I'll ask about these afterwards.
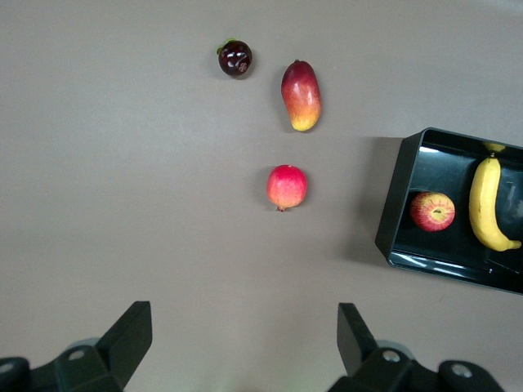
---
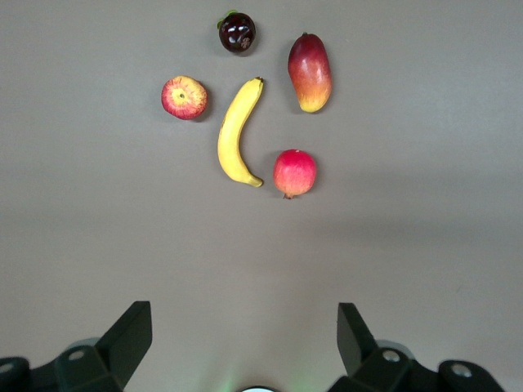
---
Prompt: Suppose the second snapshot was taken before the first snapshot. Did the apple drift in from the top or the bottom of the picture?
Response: the top

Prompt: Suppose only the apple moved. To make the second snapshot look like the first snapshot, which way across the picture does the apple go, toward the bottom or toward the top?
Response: toward the bottom

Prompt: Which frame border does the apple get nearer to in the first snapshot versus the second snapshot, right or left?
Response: right

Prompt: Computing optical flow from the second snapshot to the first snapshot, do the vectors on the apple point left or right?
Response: right

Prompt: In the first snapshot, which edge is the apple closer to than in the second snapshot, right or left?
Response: right

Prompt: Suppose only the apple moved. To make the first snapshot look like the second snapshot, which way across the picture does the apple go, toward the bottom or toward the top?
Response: toward the top

